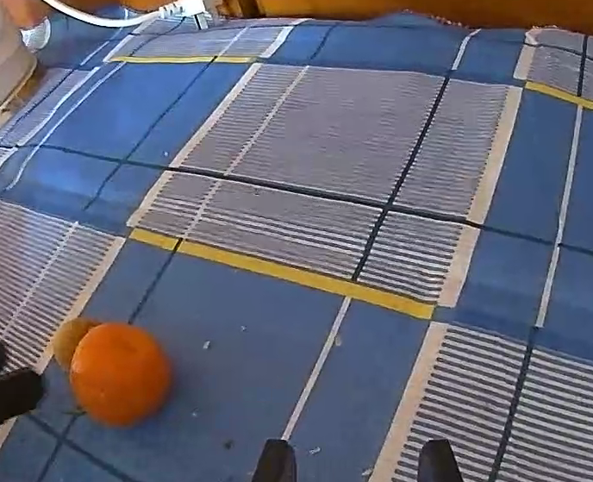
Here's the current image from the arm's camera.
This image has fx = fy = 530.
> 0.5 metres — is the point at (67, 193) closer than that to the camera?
Yes.
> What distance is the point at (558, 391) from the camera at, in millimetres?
170
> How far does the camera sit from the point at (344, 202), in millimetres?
254
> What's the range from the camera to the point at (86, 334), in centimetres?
20.5
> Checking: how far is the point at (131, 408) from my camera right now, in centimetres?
18.9
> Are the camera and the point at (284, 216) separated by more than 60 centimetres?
No.
